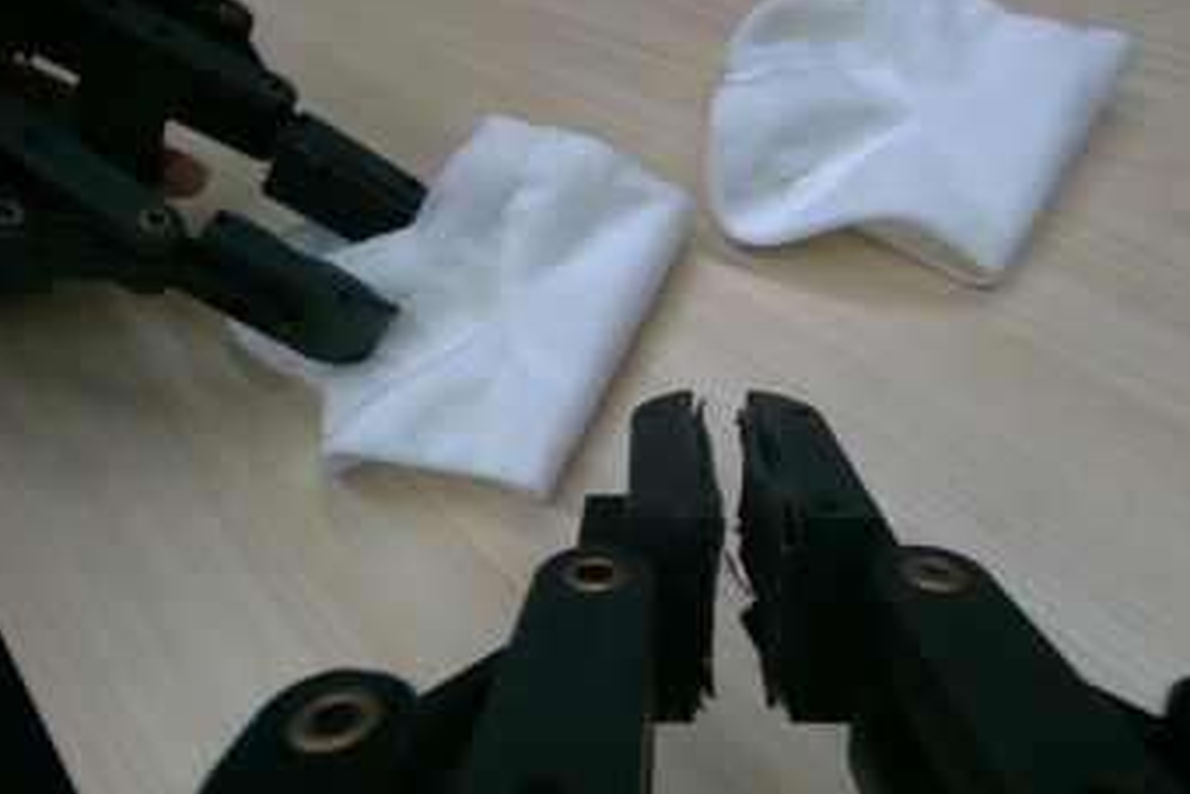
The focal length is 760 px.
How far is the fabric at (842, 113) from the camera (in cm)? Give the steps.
Real size ≈ 8.5 cm
Endpoints: (715, 90), (1073, 155)
Size in pixels = √((1073 - 715)² + (155 - 90)²) = 364 px
Depth = focal length × real size / size in pixels = 760 × 8.5 / 364 = 17.7 cm
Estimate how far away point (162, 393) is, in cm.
18.9
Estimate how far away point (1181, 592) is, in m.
0.131
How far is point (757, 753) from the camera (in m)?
0.126
